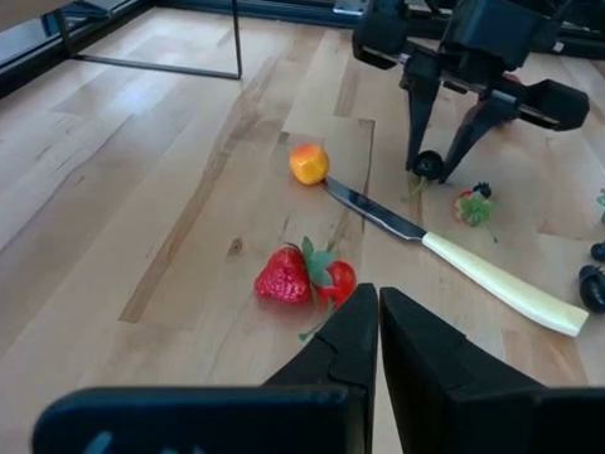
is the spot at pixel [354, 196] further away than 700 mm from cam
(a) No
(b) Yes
a
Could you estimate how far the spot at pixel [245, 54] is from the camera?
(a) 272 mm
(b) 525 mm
b
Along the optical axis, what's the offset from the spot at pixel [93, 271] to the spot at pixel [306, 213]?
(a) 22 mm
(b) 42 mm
b
